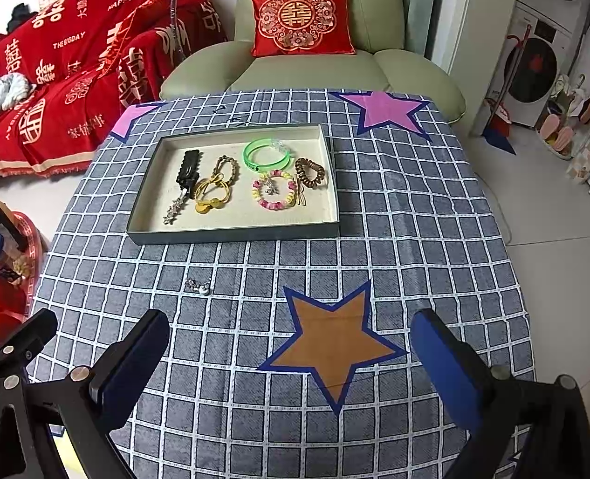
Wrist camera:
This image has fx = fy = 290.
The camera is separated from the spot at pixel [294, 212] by 39.9 centimeters.
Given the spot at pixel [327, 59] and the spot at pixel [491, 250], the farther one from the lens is the spot at pixel [327, 59].
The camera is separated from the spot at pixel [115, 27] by 101.5 centimeters.
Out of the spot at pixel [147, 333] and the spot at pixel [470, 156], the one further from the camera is the spot at pixel [470, 156].
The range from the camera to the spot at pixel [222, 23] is 133.4 centimeters.
